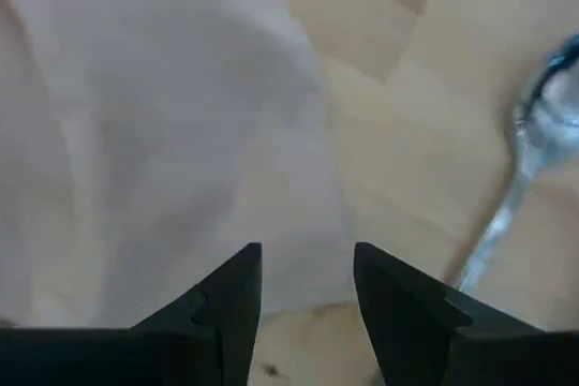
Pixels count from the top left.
1. Suppose a robot drags the spoon at pixel (530, 173) a little to the left. Relative to the image, is that toward the centre or away from the centre?
Toward the centre.
2. Scanning the photo from its right edge to its left, does the centre come after or before the spoon at pixel (530, 173)?
After.
3. After mirroring the image left-to-right, is the napkin at pixel (123, 151) on the right or left side?
Right.
